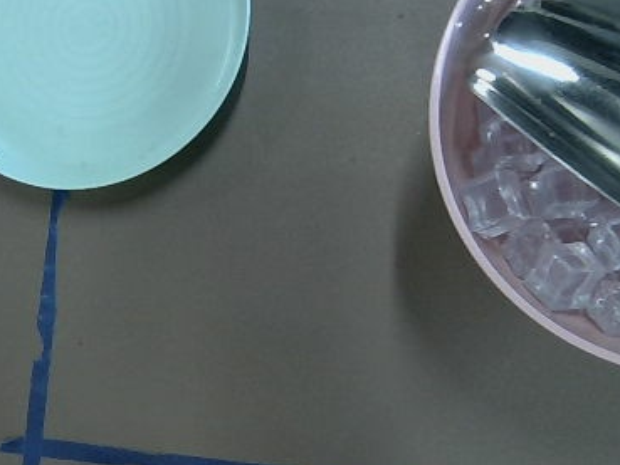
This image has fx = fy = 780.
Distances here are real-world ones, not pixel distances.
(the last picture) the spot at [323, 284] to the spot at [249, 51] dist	13.2 cm
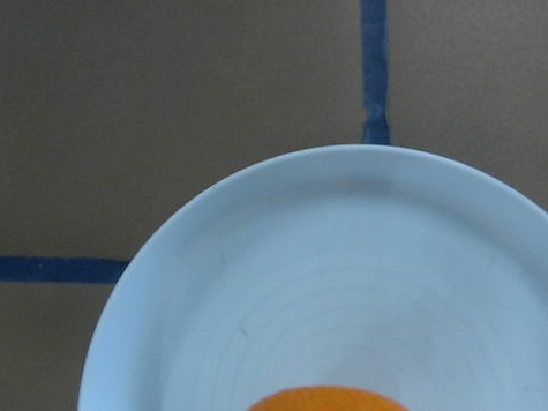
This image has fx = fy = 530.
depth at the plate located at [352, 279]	19.4 cm
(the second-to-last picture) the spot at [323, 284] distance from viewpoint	40.7 cm
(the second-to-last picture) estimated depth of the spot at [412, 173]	40.8 cm
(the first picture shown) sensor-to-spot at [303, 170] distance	41.3 cm
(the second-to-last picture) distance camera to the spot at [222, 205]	41.4 cm
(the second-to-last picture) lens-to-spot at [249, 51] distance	42.0 cm
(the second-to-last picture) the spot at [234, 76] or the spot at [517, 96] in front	The spot at [517, 96]
